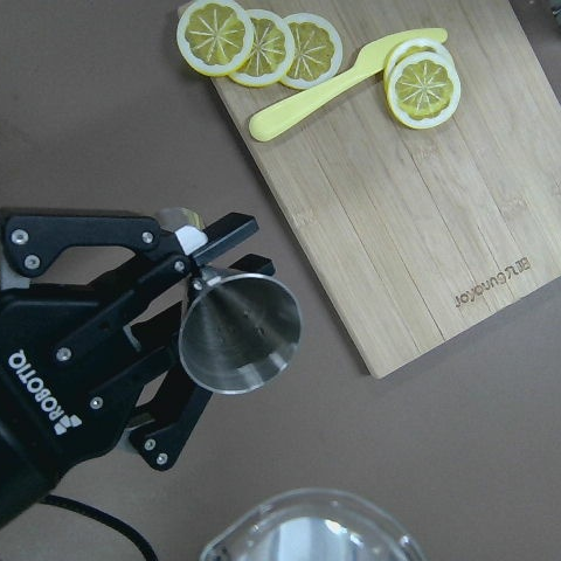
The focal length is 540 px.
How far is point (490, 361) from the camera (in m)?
0.458
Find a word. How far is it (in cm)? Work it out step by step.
Pixel: (20, 365)
Edge pixels: (9, 355), (68, 426)
Span in pixels = √((68 − 9)² + (426 − 355)²) = 92 px
Actual span ≈ 3.6 cm
Depth = focal length × actual span / span in pixels = 540 × 3.6 / 92 = 21.1 cm
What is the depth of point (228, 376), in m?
0.234
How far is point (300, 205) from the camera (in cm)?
42.2
